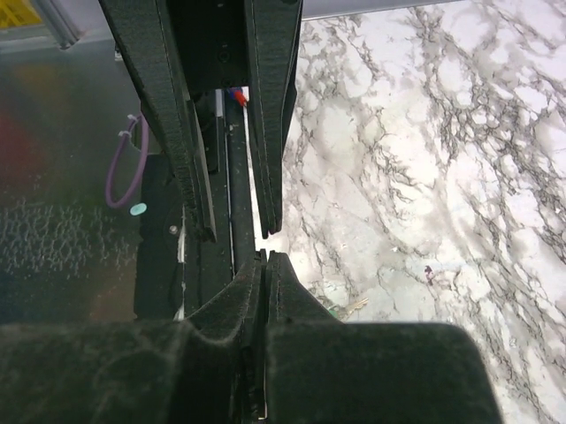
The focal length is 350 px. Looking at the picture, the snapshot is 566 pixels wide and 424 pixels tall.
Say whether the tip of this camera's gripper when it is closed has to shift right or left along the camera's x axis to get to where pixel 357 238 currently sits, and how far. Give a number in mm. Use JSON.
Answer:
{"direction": "right", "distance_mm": 99}

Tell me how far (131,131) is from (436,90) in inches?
19.56

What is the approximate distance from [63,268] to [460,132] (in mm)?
590

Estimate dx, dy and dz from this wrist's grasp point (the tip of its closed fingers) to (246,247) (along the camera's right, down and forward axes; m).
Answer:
(-0.046, 0.024, 0.307)

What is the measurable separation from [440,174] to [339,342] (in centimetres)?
50.5

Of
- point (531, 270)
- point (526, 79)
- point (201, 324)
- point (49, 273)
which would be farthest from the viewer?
point (526, 79)

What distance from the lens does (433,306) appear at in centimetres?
40.2

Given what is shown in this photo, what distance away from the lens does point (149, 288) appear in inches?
17.01

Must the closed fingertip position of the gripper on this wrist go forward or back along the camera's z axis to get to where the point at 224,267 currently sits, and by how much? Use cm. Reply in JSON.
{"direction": "forward", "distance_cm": 29.4}

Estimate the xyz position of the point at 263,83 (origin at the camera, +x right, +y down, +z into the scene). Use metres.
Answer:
(-0.007, -0.043, 0.114)

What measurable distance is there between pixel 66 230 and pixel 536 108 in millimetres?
718

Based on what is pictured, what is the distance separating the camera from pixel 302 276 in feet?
1.41

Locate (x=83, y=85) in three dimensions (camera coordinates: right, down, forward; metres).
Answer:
(-0.361, -0.231, 0.612)

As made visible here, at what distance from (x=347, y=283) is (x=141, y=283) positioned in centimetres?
25.8

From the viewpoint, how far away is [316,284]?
0.42m

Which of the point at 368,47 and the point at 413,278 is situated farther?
the point at 368,47

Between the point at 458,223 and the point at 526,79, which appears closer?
the point at 458,223

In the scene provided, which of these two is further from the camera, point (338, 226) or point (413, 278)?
point (338, 226)

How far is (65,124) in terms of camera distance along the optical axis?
57.1 cm

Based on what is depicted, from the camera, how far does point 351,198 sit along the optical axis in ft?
1.56

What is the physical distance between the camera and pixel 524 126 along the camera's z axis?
0.51m

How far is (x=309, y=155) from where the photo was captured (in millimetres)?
514

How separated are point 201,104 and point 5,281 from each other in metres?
0.35

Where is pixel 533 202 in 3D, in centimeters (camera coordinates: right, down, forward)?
(33.0, -1.6, 45.5)

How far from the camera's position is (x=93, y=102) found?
0.59m

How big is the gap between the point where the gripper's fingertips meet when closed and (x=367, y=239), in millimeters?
318

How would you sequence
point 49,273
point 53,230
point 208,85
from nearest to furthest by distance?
point 208,85
point 49,273
point 53,230
